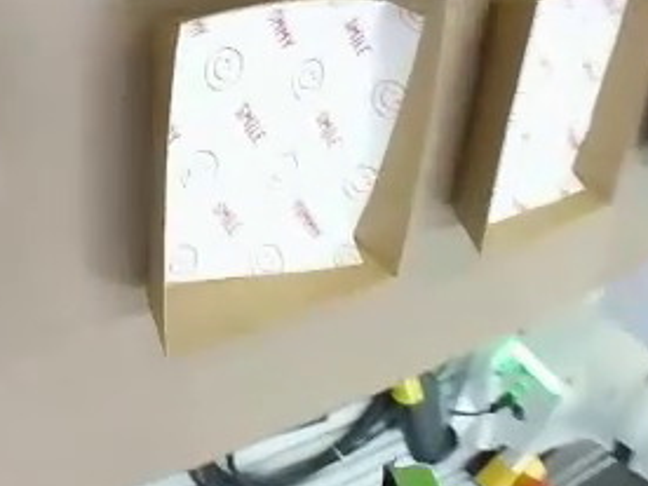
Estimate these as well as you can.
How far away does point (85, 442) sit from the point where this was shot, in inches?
15.0 inches
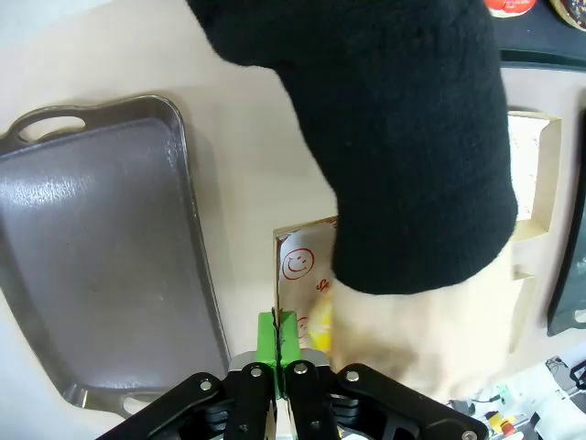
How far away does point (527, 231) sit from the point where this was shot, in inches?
13.7 inches
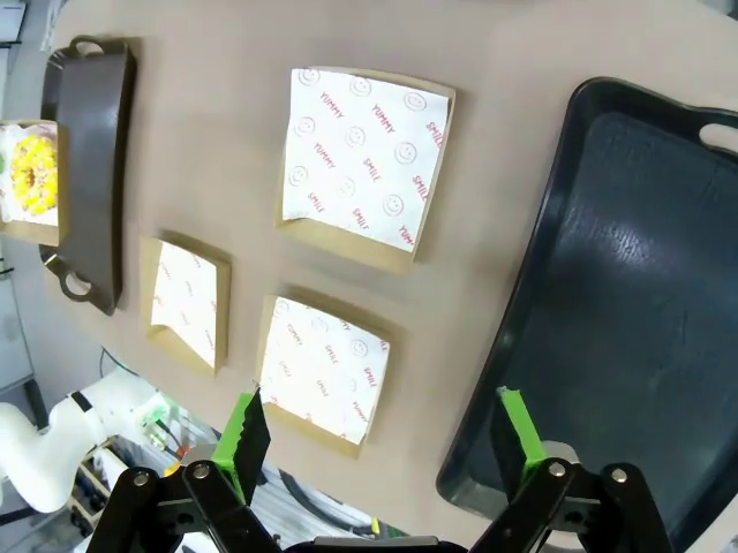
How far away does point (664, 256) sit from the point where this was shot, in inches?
10.2 inches
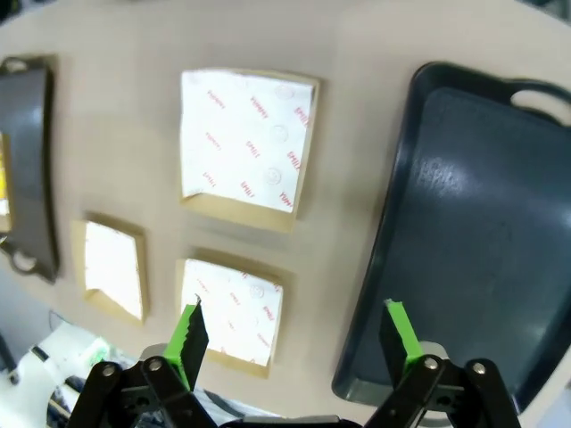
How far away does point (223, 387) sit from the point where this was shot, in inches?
17.5 inches
